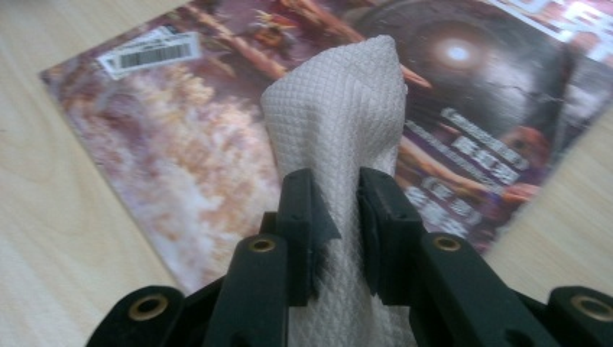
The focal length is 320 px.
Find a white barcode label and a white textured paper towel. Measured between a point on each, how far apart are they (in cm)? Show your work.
White barcode label: at (175, 48), depth ≈ 15.3 cm
White textured paper towel: at (333, 104), depth ≈ 9.2 cm
Offset across the image ≈ 8.2 cm
Depth offset = 15.3 - 9.2 = 6.1 cm
Total distance = √(offset across the image² + depth offset²) = √(8.2² + 6.1²) = 10.2 cm
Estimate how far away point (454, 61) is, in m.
0.153
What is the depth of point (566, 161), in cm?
13.8
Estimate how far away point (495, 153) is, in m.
0.129
